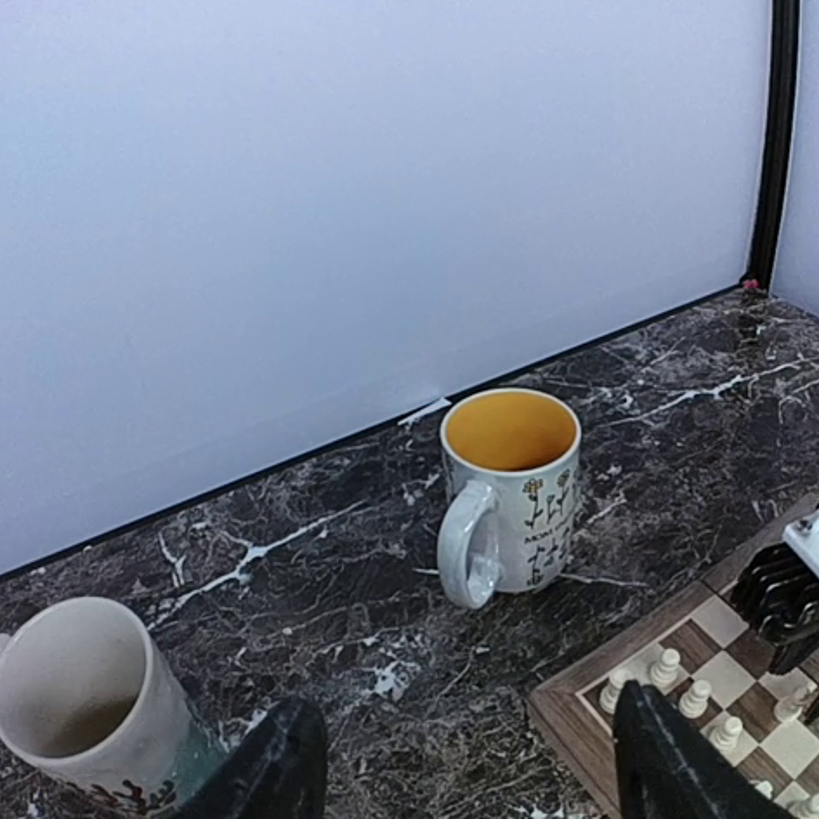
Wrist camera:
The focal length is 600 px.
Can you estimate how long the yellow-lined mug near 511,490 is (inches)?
About 5 in.
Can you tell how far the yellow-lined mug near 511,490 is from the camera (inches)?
About 13 in.
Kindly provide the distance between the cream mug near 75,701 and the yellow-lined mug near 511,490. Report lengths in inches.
About 11 in.
